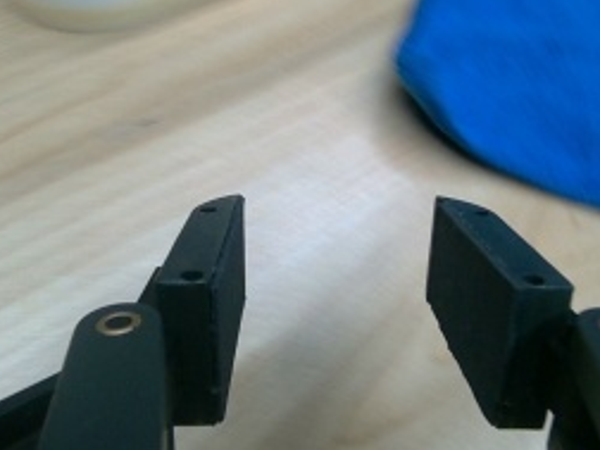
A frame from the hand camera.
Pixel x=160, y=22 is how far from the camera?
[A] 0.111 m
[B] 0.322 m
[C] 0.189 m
[C] 0.189 m
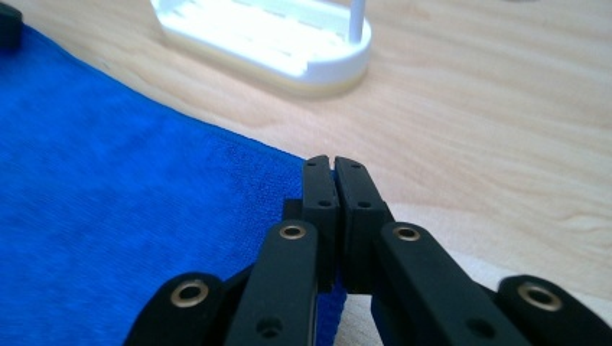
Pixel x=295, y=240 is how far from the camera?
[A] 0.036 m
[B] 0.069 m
[B] 0.069 m
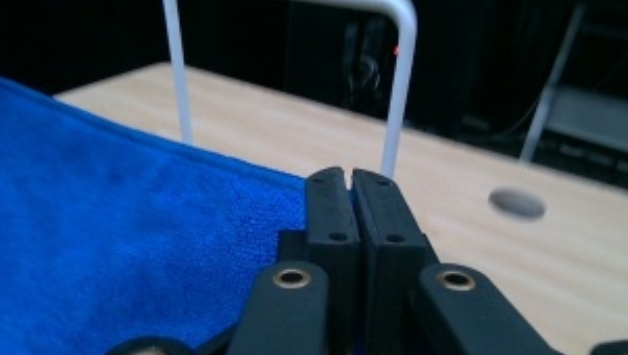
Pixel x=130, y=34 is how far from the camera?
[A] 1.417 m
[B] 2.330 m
[A] 1.417 m
